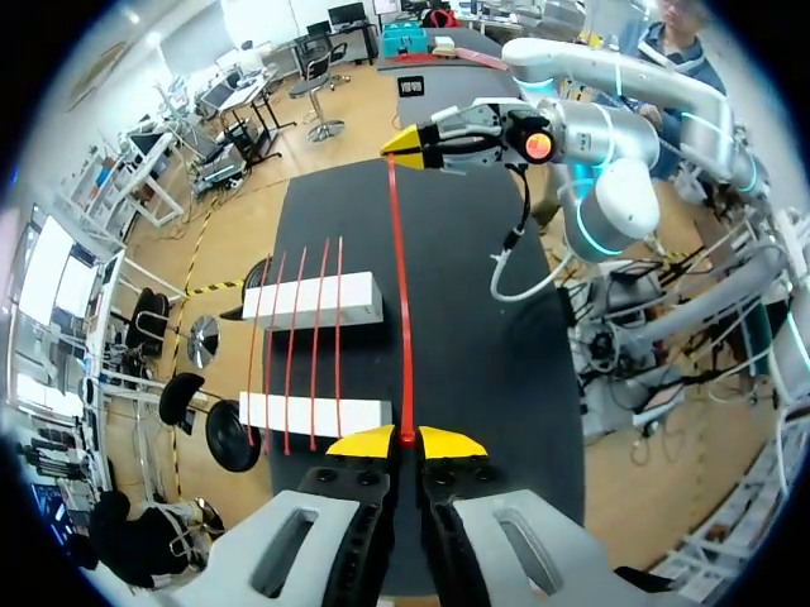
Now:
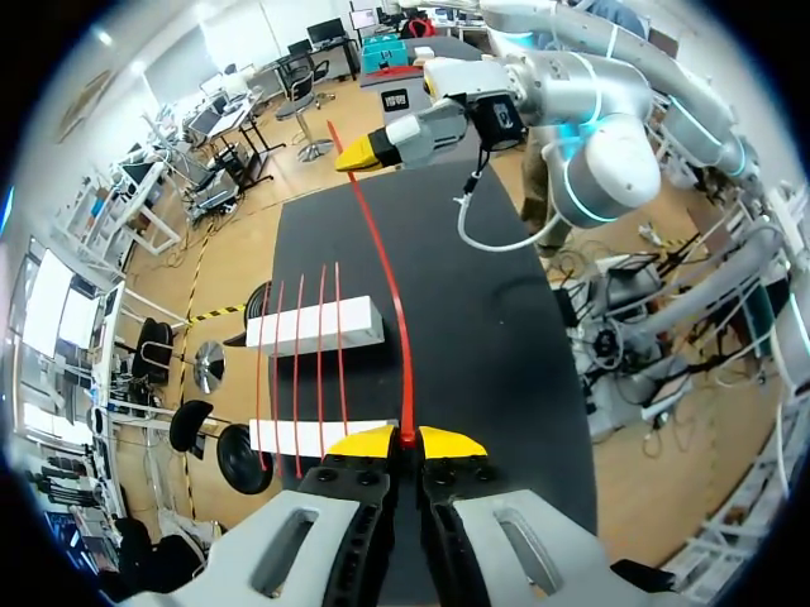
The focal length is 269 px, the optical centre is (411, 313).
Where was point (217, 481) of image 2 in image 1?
[204, 457]
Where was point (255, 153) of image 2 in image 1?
[265, 130]
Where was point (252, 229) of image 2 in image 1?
[256, 205]
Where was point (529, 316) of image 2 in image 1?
[531, 308]
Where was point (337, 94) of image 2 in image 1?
[352, 77]
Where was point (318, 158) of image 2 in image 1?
[328, 139]
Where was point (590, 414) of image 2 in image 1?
[582, 415]
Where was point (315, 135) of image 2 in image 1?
[327, 116]
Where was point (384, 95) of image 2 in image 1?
[400, 80]
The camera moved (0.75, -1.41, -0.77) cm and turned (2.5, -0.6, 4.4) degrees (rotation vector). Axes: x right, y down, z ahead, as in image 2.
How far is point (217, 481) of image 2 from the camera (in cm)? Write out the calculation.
Match in image 1: (204, 457)
Lens distortion: too large to triangulate
Estimated depth ≈ 116.3 cm
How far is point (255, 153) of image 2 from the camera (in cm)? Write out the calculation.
Match in image 1: (265, 130)
Lens distortion: too large to triangulate
Estimated depth ≈ 218.1 cm
